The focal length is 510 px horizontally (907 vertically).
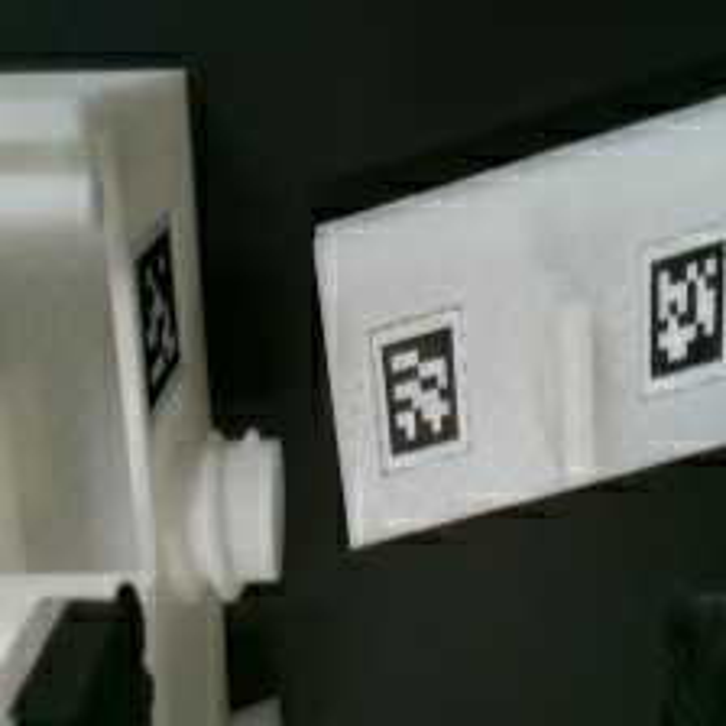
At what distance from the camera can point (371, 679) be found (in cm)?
17.9

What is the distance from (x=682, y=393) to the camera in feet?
0.483

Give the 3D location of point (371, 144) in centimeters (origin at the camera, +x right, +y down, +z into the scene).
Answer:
(0.1, -3.4, 14.5)

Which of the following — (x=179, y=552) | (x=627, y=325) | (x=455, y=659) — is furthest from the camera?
(x=455, y=659)

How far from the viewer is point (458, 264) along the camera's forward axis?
14.0 centimetres

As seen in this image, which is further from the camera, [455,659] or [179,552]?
[455,659]

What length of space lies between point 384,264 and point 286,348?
0.036 metres

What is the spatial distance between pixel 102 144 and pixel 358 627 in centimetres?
11.7

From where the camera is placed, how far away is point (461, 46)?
140 mm

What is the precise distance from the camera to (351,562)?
0.170 metres

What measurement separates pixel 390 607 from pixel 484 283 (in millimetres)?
72

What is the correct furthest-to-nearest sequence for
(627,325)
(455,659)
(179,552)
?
(455,659) → (627,325) → (179,552)

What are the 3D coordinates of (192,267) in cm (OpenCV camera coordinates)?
(-5.0, -1.4, 14.5)

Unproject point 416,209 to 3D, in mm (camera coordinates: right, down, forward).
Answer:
(13, -23, 140)

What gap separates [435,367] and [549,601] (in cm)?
6.8

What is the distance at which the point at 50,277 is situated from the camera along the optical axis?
15.0cm

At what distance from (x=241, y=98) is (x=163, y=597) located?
7.6 cm

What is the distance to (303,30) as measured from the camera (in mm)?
139

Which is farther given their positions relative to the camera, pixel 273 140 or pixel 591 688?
pixel 591 688

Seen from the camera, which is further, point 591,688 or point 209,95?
point 591,688

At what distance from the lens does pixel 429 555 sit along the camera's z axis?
0.557 feet

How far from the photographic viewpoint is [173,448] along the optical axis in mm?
125

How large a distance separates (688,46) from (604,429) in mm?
64
